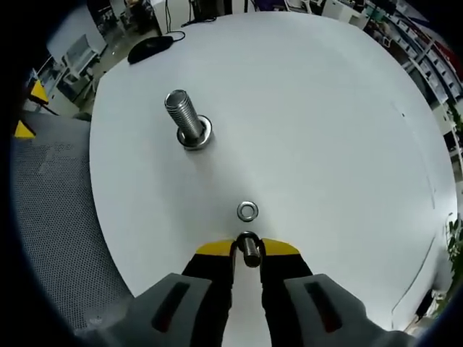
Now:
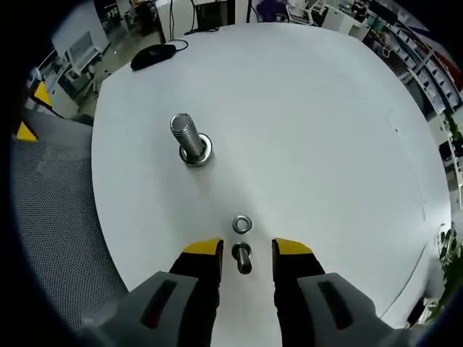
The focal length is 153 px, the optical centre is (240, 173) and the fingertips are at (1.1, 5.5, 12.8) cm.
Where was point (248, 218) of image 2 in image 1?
[254, 204]
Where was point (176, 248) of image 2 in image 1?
[178, 241]
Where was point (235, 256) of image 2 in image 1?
[241, 248]
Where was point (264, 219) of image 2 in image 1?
[268, 207]
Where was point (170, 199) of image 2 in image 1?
[169, 187]
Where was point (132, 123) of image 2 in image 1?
[130, 114]
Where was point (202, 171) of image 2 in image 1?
[202, 154]
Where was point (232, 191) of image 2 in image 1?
[235, 175]
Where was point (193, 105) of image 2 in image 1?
[191, 92]
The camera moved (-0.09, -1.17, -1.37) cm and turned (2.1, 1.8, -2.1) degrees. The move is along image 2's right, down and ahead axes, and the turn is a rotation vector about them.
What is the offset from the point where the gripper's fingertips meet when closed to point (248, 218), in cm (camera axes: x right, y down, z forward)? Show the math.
Same point in image 1: (254, 204)
Lens distortion: small
With the camera's turn undone = (254, 204) rotated by (-2.1, -1.8, 2.1) degrees = (248, 210)
Parallax in y = 210 - 218 = -8 px, too small to triangulate
Depth by eye: about 15.4 cm
Right of the camera: about 0.8 cm
Down from the camera: about 4.7 cm
From the fingertips = (right, down, depth) - fingertips = (0.8, 4.7, 15.4) - (1.1, 5.5, 12.8) = (-0.3, -0.8, 2.6) cm
Would closing now pinch that exact spot? no
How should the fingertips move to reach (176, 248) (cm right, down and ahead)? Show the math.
Same point in image 1: (178, 241)
Lens distortion: too large to triangulate
Depth by eye: about 14.2 cm
Right of the camera: about -7.0 cm
Down from the camera: about 8.2 cm
From the fingertips = (right, down, depth) - fingertips = (-7.0, 8.2, 14.2) - (1.1, 5.5, 12.8) = (-8.1, 2.7, 1.4) cm
Would closing now pinch that exact spot? no
